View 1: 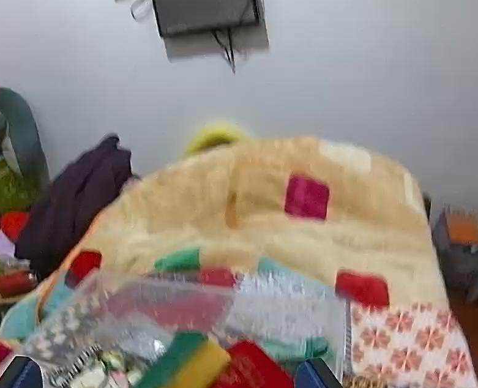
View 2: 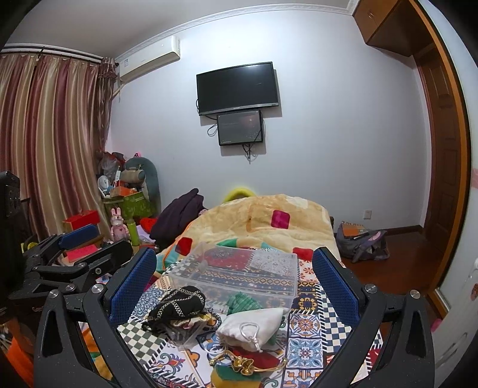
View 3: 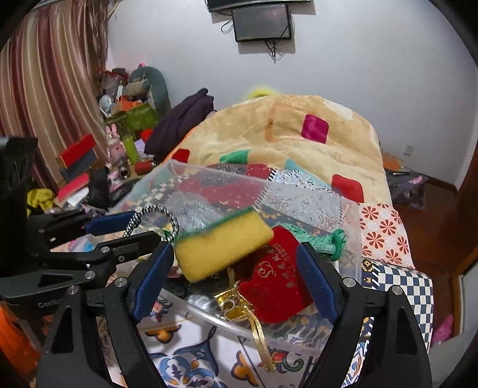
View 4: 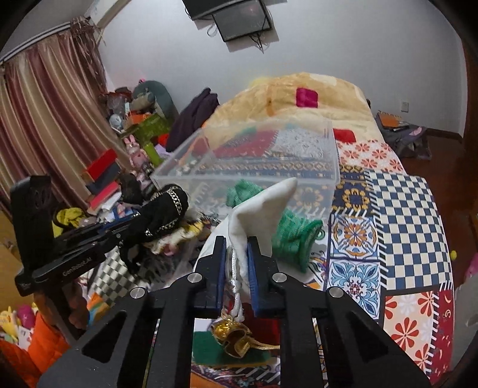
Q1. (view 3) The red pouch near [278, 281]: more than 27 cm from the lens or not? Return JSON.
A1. {"estimate": false}

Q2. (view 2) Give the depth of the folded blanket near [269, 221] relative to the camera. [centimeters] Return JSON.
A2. {"estimate_cm": 85}

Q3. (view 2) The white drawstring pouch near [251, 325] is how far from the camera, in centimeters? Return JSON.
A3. {"estimate_cm": 22}

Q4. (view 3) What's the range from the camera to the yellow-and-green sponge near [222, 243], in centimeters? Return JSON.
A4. {"estimate_cm": 13}

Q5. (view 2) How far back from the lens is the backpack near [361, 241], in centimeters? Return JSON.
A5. {"estimate_cm": 117}

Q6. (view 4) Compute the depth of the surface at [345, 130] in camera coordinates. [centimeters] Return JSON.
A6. {"estimate_cm": 46}

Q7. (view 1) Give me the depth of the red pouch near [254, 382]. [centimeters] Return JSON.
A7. {"estimate_cm": 23}

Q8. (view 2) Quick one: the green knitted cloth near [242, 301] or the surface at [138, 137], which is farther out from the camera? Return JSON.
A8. {"estimate": "surface at [138, 137]"}

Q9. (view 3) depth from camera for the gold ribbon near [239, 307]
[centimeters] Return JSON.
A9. {"estimate_cm": 11}

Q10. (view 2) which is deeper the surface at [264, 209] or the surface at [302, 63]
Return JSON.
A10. {"estimate": "surface at [302, 63]"}

